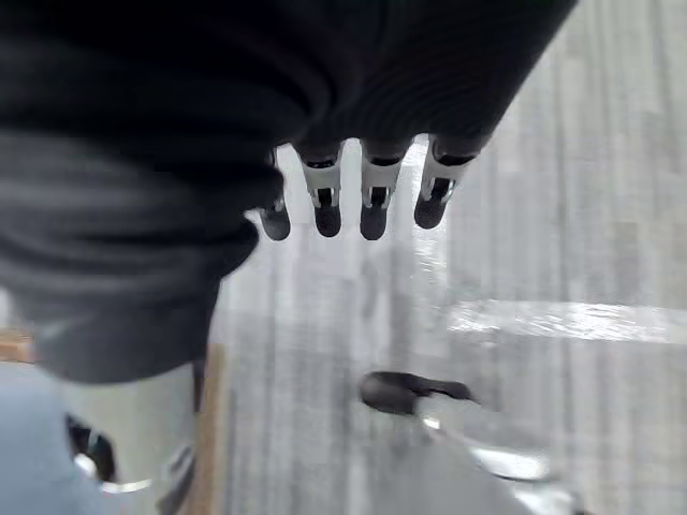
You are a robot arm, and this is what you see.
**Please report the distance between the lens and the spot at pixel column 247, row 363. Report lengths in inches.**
Around 28.0 inches.

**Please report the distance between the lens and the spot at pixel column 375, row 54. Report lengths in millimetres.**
Around 61 millimetres.

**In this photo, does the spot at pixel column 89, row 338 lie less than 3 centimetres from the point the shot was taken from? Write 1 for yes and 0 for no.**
0

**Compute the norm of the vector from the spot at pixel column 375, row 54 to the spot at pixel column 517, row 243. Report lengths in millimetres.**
Around 603 millimetres.

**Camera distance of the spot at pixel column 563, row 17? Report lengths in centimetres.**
Around 6.3 centimetres.

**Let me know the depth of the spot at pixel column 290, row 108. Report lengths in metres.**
Around 0.065 metres.

